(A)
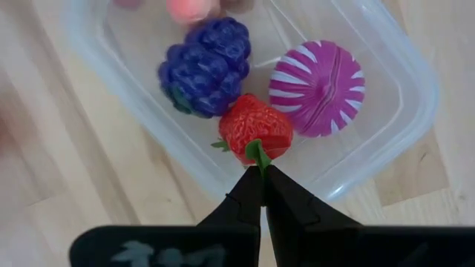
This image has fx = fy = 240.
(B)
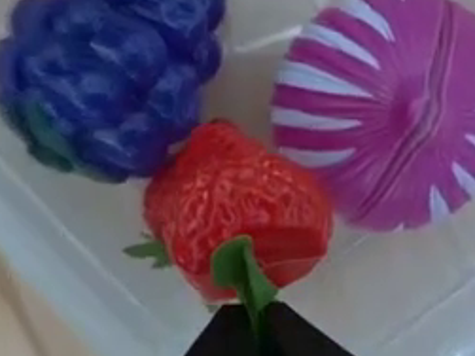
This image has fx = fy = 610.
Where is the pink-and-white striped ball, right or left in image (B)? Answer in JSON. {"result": "right"}
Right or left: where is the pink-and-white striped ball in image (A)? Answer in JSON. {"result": "right"}
